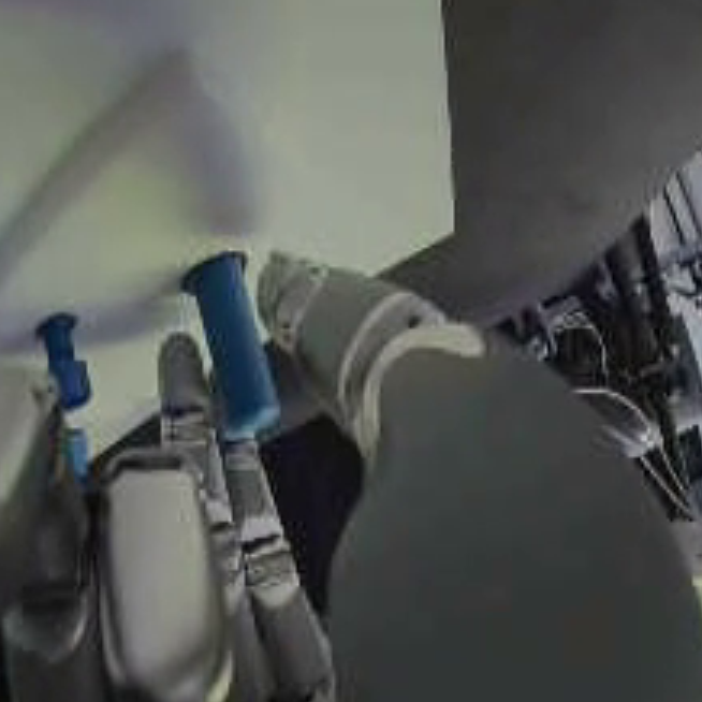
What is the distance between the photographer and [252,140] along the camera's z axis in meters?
0.105

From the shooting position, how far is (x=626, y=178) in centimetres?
25.1

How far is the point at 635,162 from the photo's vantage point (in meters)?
0.232

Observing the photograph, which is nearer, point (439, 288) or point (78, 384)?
point (78, 384)

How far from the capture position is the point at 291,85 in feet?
0.314

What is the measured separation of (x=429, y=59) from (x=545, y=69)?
1.98 inches

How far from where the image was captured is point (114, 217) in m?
0.096

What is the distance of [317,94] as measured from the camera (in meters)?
0.102

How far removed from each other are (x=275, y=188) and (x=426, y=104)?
0.049 meters

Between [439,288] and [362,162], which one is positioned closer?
[362,162]

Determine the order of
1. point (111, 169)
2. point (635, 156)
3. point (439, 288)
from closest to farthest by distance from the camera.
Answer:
point (111, 169), point (635, 156), point (439, 288)

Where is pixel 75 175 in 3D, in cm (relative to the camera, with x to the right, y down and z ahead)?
(-5.8, -3.2, 8.0)

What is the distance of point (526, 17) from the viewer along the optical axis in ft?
0.347

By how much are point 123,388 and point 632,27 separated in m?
0.236

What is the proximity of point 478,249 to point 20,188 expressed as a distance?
0.814 ft

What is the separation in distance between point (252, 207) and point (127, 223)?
0.039m

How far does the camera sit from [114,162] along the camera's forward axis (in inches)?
3.31

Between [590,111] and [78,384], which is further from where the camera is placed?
[590,111]

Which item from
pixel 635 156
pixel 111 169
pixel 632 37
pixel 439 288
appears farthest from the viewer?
pixel 439 288

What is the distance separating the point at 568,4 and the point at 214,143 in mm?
103

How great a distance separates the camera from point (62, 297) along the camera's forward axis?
0.106 metres

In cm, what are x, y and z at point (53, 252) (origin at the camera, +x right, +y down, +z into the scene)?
(-7.2, -2.2, 9.2)

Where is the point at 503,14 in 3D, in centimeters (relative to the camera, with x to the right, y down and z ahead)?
(4.0, -7.4, 10.2)
